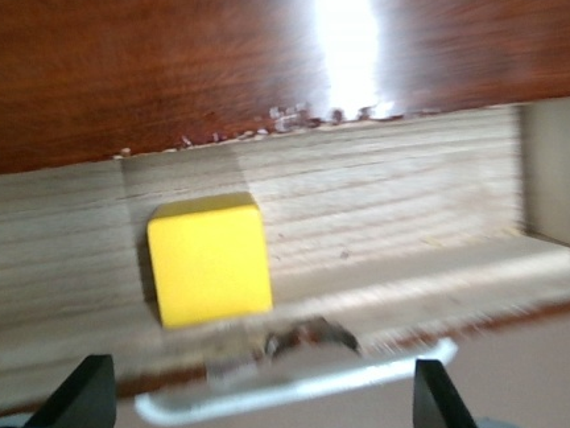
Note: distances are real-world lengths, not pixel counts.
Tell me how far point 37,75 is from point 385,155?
17.9 cm

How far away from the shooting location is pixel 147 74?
0.580ft

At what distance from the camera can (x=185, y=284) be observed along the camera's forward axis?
9.40 inches

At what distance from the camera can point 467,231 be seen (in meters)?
0.297

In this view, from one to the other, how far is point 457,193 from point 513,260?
0.049m

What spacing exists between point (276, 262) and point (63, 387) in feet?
0.524

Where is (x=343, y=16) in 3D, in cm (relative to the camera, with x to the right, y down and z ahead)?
(2.2, -7.2, 18.3)

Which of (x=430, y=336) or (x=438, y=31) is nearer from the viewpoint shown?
(x=438, y=31)

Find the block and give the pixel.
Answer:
(209, 260)

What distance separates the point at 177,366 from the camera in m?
0.223

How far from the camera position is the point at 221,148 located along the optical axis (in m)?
0.269

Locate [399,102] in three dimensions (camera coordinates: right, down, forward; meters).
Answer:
(0.043, -0.043, 0.191)

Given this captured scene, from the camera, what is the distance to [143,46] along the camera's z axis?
17.5cm

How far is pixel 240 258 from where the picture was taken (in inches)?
9.43

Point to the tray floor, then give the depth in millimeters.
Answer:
[405, 210], 289 millimeters

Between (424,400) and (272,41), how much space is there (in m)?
0.127

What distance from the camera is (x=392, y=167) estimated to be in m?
0.284

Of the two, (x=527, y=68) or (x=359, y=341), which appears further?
(x=359, y=341)

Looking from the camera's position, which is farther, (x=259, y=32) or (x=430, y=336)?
(x=430, y=336)
